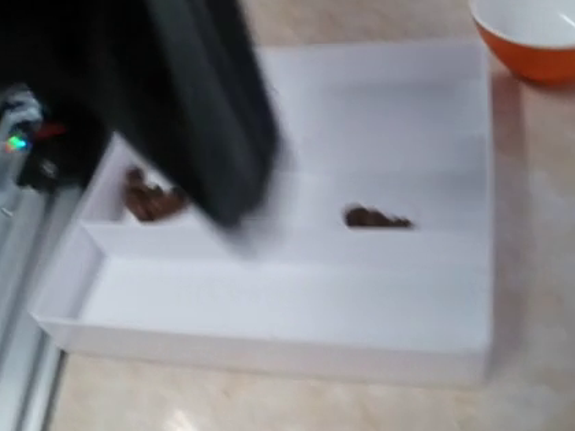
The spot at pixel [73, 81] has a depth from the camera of 14.1 cm.
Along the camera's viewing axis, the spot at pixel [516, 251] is 41.3 cm out.
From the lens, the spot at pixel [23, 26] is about 12.9 cm away.
